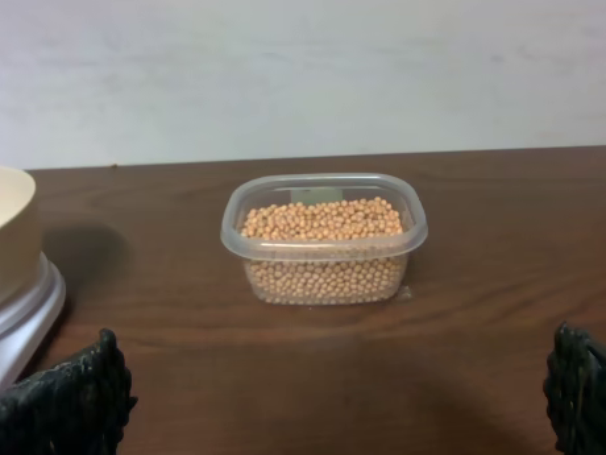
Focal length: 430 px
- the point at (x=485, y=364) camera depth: 28.9 centimeters.
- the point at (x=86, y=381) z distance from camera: 8.7 centimeters.
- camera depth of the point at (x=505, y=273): 37.1 centimeters.
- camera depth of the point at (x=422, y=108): 58.0 centimeters.
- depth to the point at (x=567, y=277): 36.2 centimeters.
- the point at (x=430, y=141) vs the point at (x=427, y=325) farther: The point at (x=430, y=141).
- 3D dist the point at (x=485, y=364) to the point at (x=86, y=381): 27.1 centimeters.
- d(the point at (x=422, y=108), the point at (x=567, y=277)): 30.9 centimeters.
